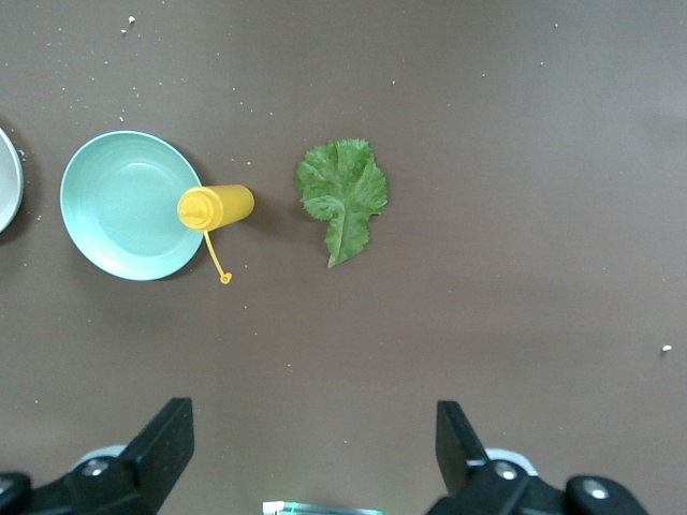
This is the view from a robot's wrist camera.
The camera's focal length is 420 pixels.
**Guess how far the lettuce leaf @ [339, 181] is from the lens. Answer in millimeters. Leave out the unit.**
548

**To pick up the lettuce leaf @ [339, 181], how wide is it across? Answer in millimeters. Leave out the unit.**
108

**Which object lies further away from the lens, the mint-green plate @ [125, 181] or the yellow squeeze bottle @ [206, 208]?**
mint-green plate

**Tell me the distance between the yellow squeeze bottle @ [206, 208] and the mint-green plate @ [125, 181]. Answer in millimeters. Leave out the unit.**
222

